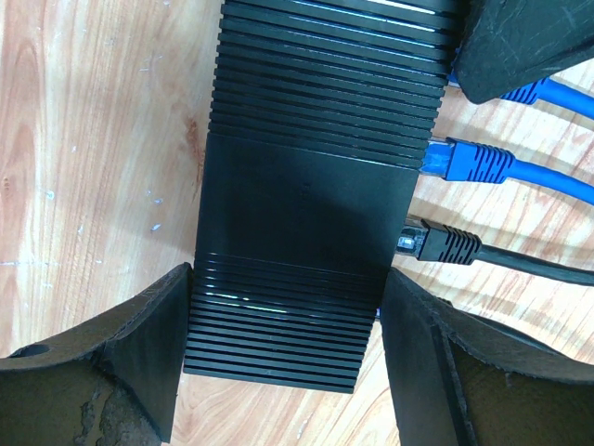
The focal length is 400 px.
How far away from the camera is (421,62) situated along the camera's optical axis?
0.362 feet

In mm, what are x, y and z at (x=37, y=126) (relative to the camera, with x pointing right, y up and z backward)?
(-92, 34, -139)

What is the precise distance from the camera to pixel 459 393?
7.7 centimetres

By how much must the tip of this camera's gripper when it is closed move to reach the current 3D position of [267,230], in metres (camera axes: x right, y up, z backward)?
(-0.006, 0.016, 0.022)

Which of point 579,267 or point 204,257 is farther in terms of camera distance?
point 579,267

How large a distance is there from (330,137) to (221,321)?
0.238ft

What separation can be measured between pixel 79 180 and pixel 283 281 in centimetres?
8.5

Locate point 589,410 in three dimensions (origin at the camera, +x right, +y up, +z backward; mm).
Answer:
(36, -23, -49)

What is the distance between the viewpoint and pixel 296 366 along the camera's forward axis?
0.477 ft

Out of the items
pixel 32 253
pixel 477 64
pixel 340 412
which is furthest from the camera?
pixel 340 412

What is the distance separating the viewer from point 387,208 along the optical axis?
12.5 cm

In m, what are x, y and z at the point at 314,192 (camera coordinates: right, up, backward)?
(0.005, 0.009, -0.123)

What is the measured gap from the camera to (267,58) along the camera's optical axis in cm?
10.9

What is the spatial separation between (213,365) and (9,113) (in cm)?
11.4

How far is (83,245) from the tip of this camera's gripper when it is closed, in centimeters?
8.1

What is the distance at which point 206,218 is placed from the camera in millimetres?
125

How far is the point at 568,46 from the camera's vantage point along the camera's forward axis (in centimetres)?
9.4

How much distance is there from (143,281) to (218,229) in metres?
0.057

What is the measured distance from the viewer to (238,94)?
4.43 inches

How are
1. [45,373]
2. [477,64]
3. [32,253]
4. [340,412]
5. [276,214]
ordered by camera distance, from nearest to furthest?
[45,373] → [477,64] → [276,214] → [32,253] → [340,412]

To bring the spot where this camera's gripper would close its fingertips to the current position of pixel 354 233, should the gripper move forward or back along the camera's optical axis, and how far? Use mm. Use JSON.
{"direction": "back", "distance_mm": 21}

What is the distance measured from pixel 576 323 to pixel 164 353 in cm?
17.6

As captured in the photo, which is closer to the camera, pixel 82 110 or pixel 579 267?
pixel 82 110

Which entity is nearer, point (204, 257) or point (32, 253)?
point (204, 257)

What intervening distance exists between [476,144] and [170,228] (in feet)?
0.374

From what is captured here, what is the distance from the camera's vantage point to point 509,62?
10.0 cm

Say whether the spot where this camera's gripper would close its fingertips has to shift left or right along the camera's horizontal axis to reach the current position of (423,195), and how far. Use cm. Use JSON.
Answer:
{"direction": "right", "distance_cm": 5.2}
